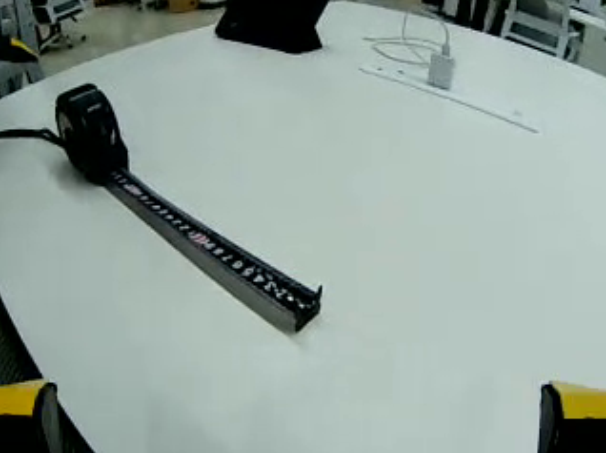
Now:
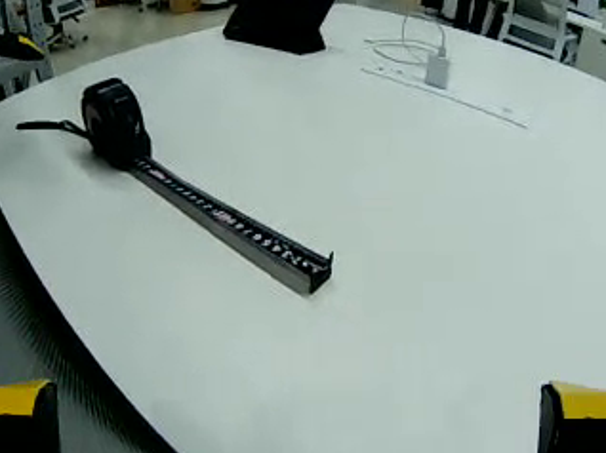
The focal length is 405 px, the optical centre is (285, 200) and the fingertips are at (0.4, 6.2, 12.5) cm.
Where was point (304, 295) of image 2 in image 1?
[289, 334]
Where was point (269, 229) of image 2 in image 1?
[251, 255]
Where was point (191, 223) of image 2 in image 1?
[167, 246]
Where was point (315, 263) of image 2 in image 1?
[301, 297]
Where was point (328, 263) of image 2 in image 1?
[316, 298]
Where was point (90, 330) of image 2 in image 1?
[53, 370]
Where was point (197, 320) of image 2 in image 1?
[169, 361]
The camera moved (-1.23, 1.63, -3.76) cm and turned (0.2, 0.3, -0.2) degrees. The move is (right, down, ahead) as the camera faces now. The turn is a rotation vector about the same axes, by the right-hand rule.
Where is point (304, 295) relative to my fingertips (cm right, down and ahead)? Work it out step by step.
Match in image 1: (289, 334)
Lens distortion: small
Without the rotation = (289, 334) rotated by (-0.2, -0.3, 0.2) degrees = (286, 336)
Parallax in y = 336 - 295 = 41 px
Pixels from centre = 336 - 200 = 136 px
Depth = (focal length * move down - pixels from centre * move ahead) / parallax = (405 * 1.63 - 136 * (-3.76)) / 41 = (660.15 - (-511.36)) / 41 = 1171.51 / 41 = 28.6 cm
Right of the camera = (x - centre x) * depth / focal length = (304 - 285) * 28.6 / 405 = 1.3 cm
Down from the camera = (y - centre y) * depth / focal length = (295 - 200) * 28.6 / 405 = 6.7 cm
Offset = (right, down, depth) - fingertips = (1.3, 6.7, 28.6) - (0.4, 6.2, 12.5) = (0.9, 0.5, 16.1) cm
If I closed now, would that point be between the fingertips? no
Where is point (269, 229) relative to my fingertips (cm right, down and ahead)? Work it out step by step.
Match in image 1: (251, 255)
Lens distortion: small
Without the rotation = (251, 255) rotated by (-0.2, -0.3, 0.2) degrees = (249, 256)
Parallax in y = 256 - 229 = 27 px
Pixels from centre = 256 - 200 = 56 px
Depth = (focal length * move down - pixels from centre * move ahead) / parallax = (405 * 1.63 - 56 * (-3.76)) / 27 = (660.15 - (-210.56)) / 27 = 870.71 / 27 = 32.2 cm
Right of the camera = (x - centre x) * depth / focal length = (269 - 285) * 32.2 / 405 = -1.3 cm
Down from the camera = (y - centre y) * depth / focal length = (229 - 200) * 32.2 / 405 = 2.3 cm
Offset = (right, down, depth) - fingertips = (-1.3, 2.3, 32.2) - (0.4, 6.2, 12.5) = (-1.7, -3.9, 19.7) cm
If I closed now, would that point be between the fingertips? no
